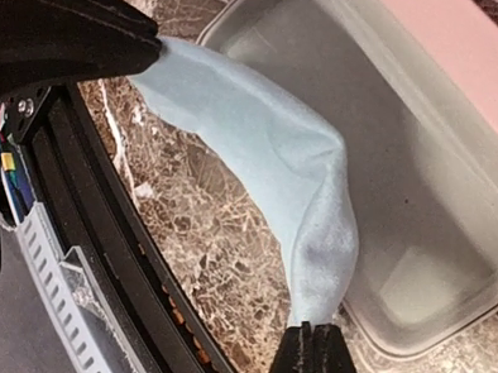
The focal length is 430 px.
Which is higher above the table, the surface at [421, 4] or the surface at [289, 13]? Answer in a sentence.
It's the surface at [421, 4].
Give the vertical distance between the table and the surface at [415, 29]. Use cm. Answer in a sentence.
Its height is 8.3 centimeters.
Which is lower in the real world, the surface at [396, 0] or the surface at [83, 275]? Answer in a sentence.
The surface at [83, 275] is lower.
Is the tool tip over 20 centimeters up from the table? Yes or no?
No
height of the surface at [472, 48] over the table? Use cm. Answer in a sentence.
Its height is 8.2 centimeters.
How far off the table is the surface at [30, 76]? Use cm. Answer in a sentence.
It's 10.5 centimeters up.
